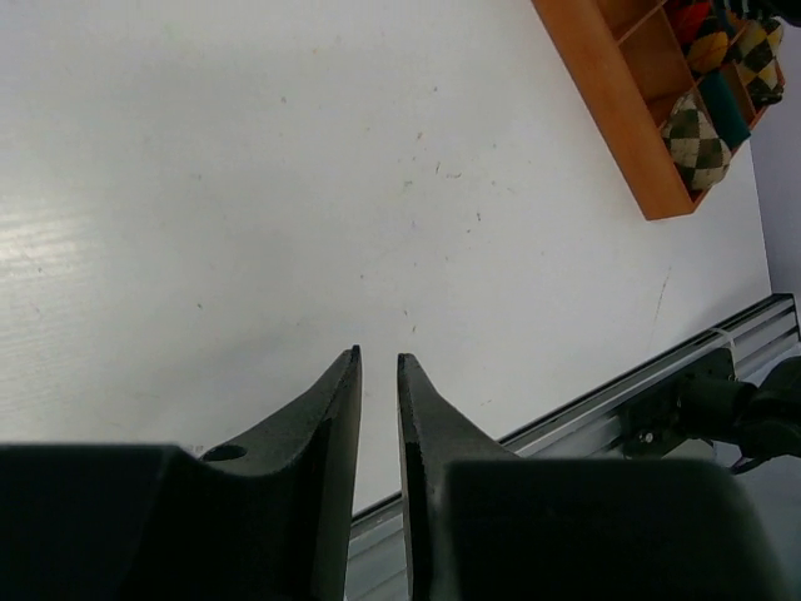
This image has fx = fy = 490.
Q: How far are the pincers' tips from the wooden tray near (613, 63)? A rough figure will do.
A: 0.40m
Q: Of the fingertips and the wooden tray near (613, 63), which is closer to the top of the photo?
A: the wooden tray near (613, 63)
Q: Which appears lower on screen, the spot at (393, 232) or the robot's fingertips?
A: the robot's fingertips
